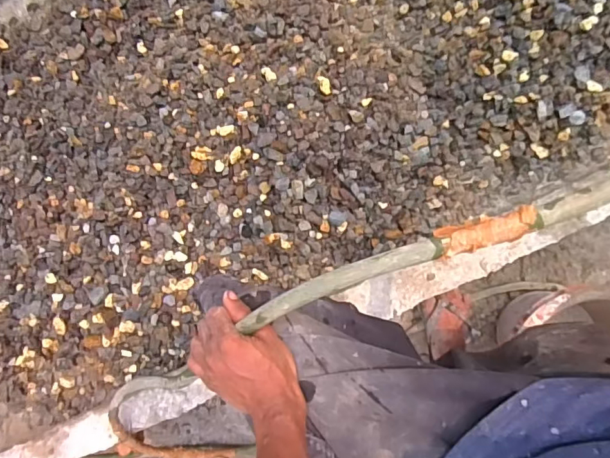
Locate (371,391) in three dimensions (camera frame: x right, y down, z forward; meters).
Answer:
(0.059, 0.150, 0.464)

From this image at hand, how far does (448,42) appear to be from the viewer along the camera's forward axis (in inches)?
38.11

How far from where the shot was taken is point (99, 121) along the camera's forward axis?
1.01 metres

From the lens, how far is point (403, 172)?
37.53 inches

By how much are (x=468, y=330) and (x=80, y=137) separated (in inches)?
37.83

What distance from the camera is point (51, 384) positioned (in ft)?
3.33

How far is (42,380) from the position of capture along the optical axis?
101.7 cm

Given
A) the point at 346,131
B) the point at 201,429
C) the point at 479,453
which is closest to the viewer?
the point at 479,453

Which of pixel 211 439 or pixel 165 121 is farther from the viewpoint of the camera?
pixel 211 439

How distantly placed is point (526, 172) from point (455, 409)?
660 millimetres

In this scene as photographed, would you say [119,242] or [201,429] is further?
[201,429]

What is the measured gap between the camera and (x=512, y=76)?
934mm

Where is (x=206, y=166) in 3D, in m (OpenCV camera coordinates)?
(-0.218, -0.136, 1.010)

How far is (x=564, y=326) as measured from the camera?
0.68 meters

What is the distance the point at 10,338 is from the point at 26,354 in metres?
0.05

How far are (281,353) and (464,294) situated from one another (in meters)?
0.73

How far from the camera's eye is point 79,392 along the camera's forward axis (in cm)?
102.3

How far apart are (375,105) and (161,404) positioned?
745mm

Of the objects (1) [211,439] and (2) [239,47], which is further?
(1) [211,439]

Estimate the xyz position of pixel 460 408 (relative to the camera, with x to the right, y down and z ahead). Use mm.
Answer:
(134, 157, 451)

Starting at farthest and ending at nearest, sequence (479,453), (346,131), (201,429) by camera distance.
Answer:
(201,429) → (346,131) → (479,453)

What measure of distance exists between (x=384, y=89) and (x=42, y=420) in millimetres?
1050

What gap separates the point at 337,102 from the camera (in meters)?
0.95
